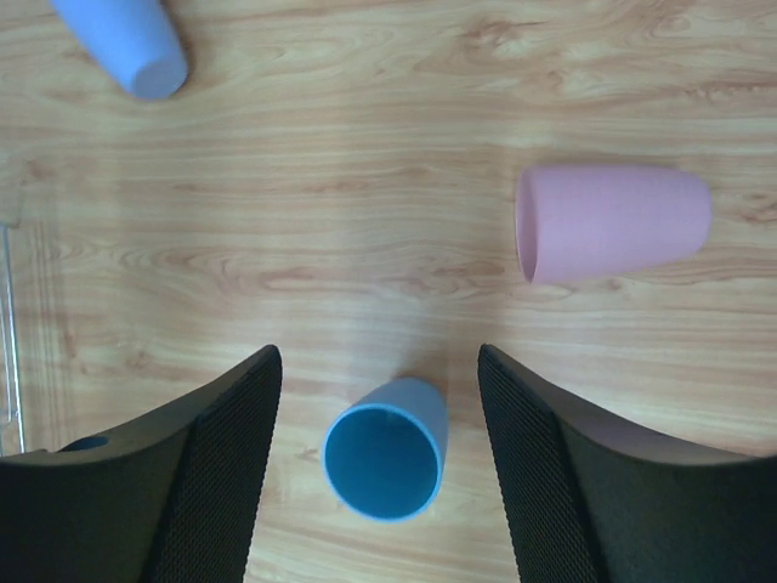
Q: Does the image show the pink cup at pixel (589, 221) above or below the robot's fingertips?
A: Above.
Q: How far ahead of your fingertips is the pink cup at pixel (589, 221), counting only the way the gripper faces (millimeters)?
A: 125
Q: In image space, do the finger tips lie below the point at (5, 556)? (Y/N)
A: N.
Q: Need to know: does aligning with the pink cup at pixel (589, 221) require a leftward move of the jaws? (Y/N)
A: N.
